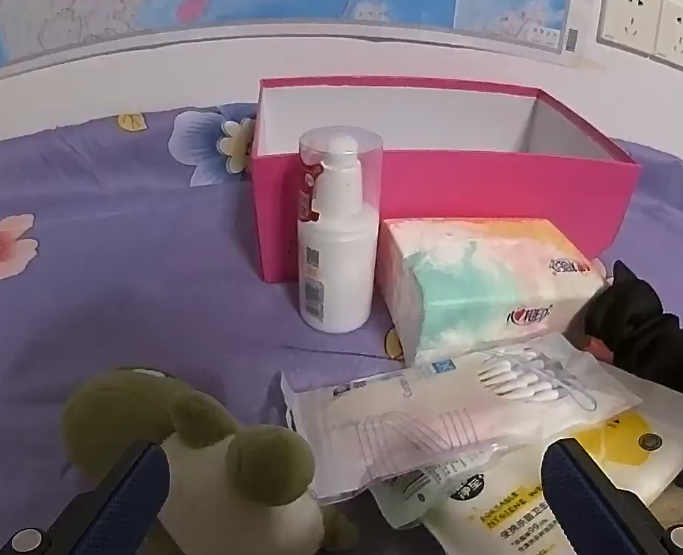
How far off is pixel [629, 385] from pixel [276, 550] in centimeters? about 15.6 cm
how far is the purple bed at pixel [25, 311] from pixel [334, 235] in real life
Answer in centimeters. about 23.4 cm
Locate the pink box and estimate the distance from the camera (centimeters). [450, 186], 27.4 cm
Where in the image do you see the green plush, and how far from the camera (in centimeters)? [223, 480], 12.4 cm
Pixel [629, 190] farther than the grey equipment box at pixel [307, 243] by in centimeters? This image doesn't seem to have a grey equipment box in it.
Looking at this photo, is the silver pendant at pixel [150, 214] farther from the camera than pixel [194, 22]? I don't see a silver pendant.
